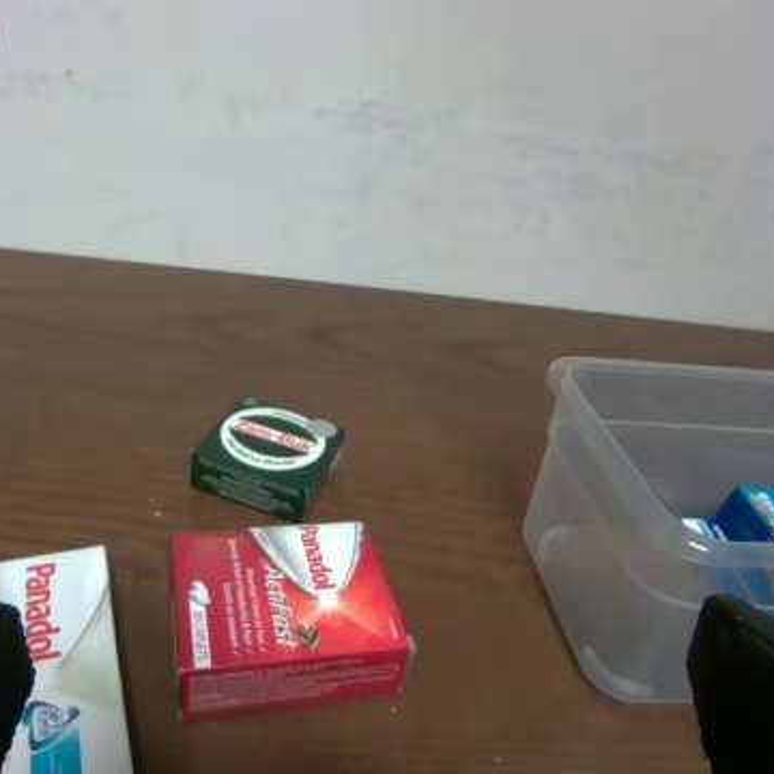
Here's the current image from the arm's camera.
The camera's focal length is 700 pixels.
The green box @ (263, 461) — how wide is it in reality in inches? Roughly 2.6 inches
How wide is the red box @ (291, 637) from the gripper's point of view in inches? Roughly 3.3 inches
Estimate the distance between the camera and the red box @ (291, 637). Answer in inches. Roughly 10.3 inches
